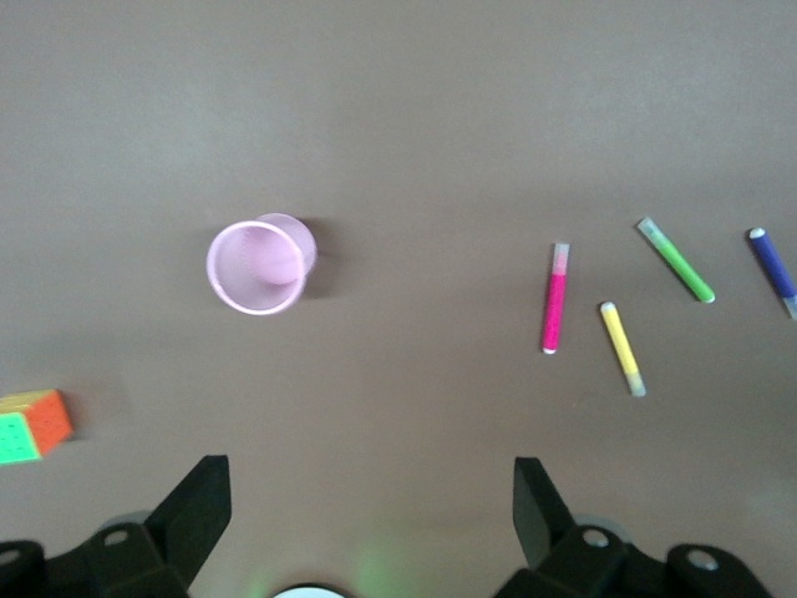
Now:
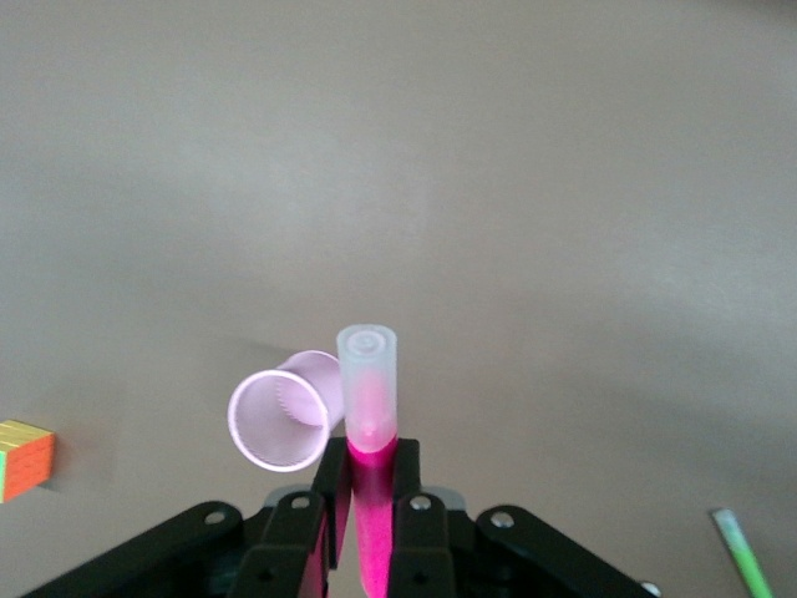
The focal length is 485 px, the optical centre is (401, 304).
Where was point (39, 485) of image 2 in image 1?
[66, 436]
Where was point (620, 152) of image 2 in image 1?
out of view
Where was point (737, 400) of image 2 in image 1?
[627, 121]
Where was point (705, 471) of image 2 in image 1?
[620, 191]
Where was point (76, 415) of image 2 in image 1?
[70, 364]
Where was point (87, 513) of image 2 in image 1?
[122, 446]
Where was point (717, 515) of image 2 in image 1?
[641, 224]
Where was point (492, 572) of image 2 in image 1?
on the gripper
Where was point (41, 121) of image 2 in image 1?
out of view
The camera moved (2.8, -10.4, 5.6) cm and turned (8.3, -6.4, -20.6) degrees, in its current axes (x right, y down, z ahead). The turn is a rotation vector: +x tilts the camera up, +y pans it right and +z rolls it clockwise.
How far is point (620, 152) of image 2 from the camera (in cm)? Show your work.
Match in image 1: out of view, so can't triangulate
Depth ≈ 43.1 cm
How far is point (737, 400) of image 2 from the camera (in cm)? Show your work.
Match in image 1: (627, 121)
Lens distortion: small
Without the rotation = (627, 121) rotated by (-8.3, 6.4, 20.6) degrees = (728, 289)
Disparity in y = 289 - 400 = -111 px
Pixels from centre = 289 - 304 = -15 px
Depth = (focal length * move down - pixels from centre * move ahead) / disparity = (485 * (-10.4) - (-15) * 5.6) / (-111) = (-5044 - (-84)) / (-111) = -4960 / (-111) = 44.7 cm
